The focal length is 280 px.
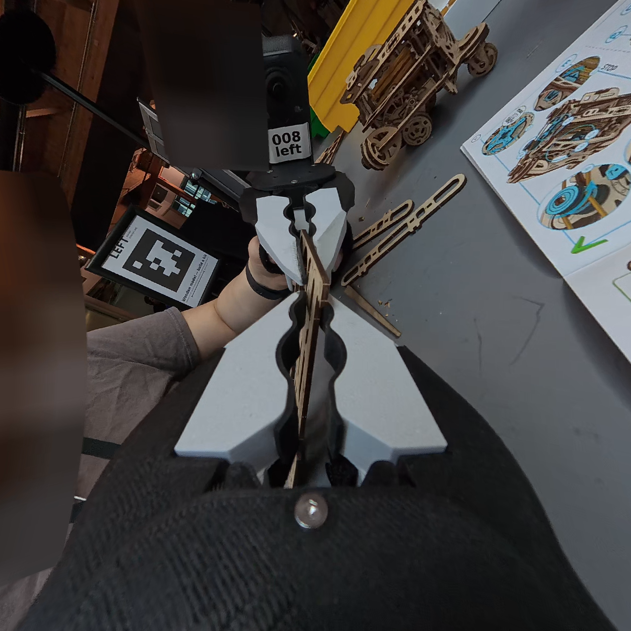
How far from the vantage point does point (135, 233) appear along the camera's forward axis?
820 mm

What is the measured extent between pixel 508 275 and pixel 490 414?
0.230ft

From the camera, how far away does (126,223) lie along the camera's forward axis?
0.810m

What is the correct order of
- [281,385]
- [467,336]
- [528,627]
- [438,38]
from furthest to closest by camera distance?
[438,38], [467,336], [281,385], [528,627]

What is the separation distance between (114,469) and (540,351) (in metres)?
0.147

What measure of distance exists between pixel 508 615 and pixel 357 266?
0.796 feet

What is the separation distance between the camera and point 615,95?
128mm

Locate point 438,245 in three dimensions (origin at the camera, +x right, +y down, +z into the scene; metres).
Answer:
(0.084, -0.048, 0.190)

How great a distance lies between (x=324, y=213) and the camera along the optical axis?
0.616 feet

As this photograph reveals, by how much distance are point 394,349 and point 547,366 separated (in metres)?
0.067

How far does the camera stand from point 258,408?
0.074 meters

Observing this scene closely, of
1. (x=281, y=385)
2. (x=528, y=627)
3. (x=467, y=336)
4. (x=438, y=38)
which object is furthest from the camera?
(x=438, y=38)

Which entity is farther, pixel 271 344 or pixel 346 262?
pixel 346 262

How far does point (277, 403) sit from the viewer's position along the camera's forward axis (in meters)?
0.075

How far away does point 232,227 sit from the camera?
56.42 inches

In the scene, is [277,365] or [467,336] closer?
[277,365]

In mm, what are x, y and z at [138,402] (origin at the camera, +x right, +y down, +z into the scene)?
(-227, 110, 352)

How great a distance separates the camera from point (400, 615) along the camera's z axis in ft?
0.127

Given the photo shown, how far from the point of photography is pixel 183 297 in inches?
33.80

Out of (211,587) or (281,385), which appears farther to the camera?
(281,385)

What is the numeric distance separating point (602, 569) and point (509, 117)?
0.237m

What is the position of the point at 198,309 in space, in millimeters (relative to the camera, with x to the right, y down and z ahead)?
(-199, -10, 466)

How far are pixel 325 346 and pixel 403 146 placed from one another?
294mm
